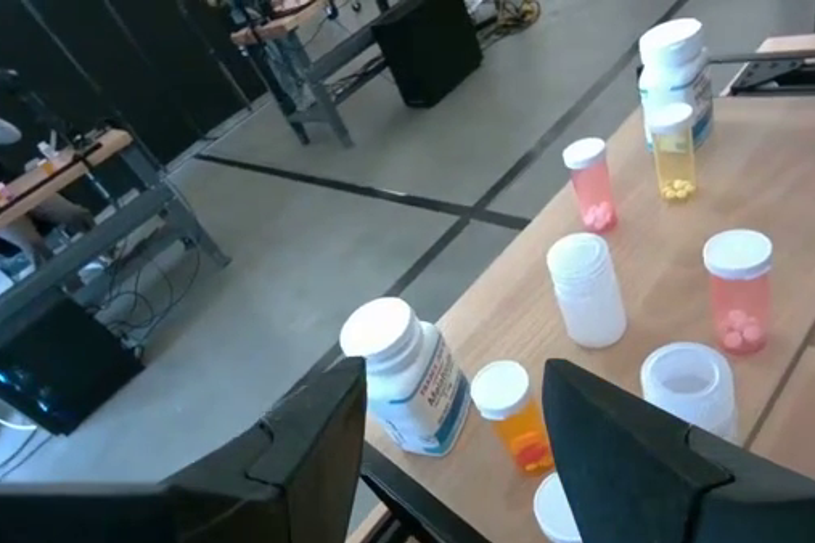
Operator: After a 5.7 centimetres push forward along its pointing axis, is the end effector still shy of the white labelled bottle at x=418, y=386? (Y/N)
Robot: Y.
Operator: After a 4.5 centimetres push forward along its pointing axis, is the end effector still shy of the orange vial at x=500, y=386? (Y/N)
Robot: Y.
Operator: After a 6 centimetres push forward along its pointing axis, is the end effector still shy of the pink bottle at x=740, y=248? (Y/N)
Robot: Y.
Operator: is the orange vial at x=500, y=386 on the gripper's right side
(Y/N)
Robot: Y.
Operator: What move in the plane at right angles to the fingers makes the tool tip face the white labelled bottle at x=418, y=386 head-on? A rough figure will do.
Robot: Approximately 1 centimetre left and 7 centimetres down.
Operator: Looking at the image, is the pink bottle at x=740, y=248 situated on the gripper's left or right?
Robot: Right, no doubt.
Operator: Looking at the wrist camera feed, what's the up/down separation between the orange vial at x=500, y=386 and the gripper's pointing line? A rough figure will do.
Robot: Roughly 6 centimetres down.
